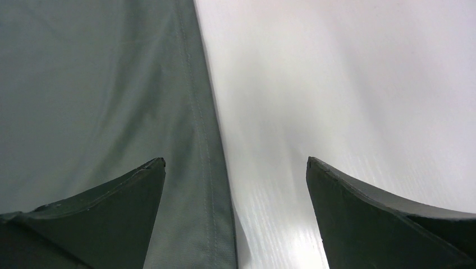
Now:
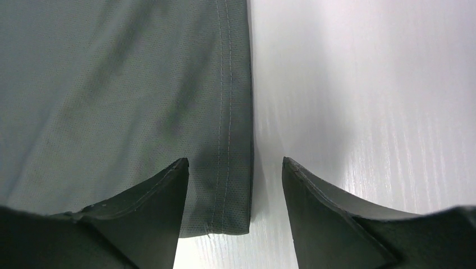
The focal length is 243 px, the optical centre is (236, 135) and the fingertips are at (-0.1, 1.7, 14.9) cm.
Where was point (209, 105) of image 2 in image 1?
[194, 181]
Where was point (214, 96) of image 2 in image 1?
[198, 174]
